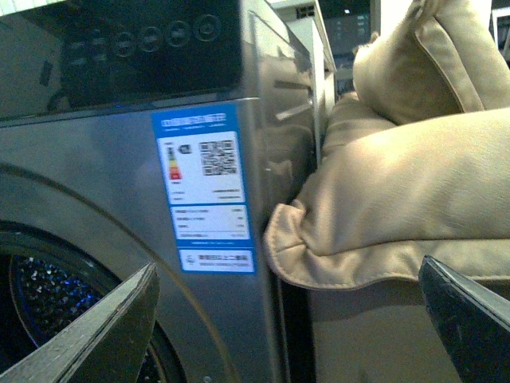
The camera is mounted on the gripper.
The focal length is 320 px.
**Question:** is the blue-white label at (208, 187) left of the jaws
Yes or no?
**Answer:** Yes.

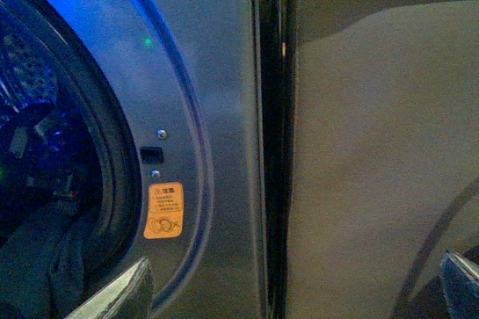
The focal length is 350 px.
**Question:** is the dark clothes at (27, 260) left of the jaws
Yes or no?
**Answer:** Yes.

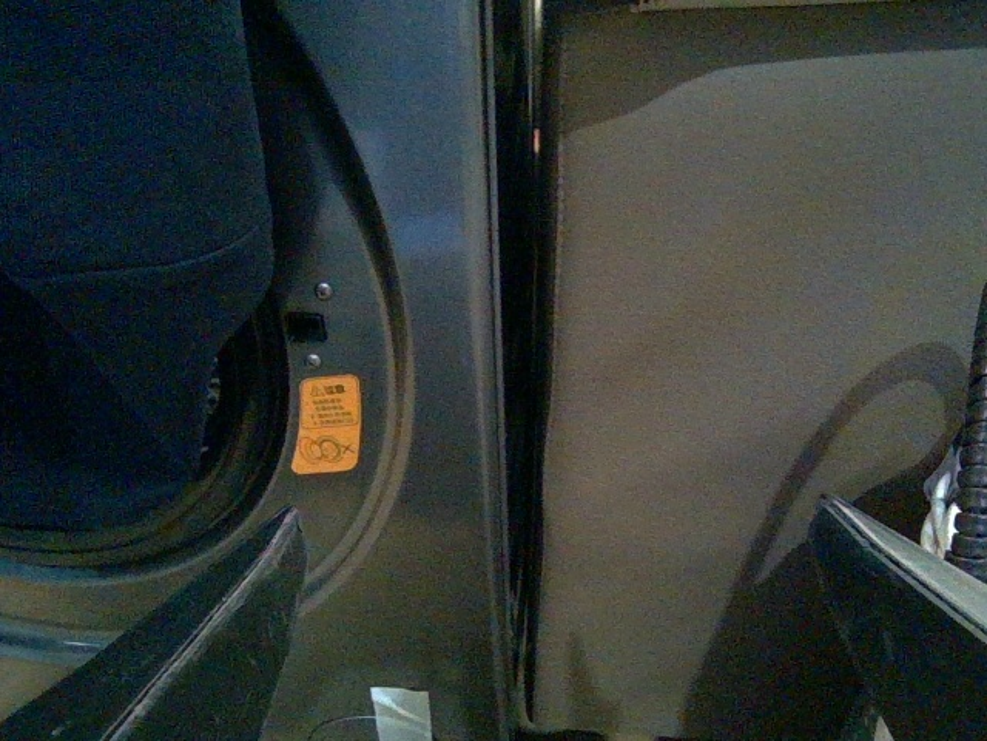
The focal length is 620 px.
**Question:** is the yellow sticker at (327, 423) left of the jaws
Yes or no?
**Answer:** Yes.

